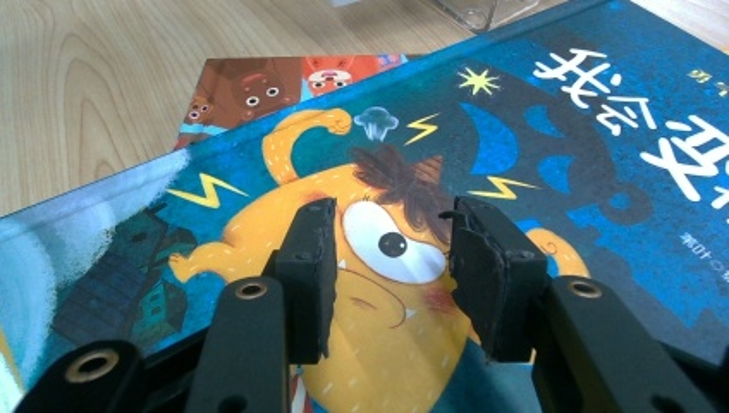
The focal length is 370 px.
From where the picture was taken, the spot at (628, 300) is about 0.102 m away.
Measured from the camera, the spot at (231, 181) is 0.129 m away.
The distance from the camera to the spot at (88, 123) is 0.190 m.
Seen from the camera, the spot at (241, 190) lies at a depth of 0.127 m.
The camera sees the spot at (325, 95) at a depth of 0.152 m.
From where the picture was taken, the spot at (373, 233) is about 0.116 m away.
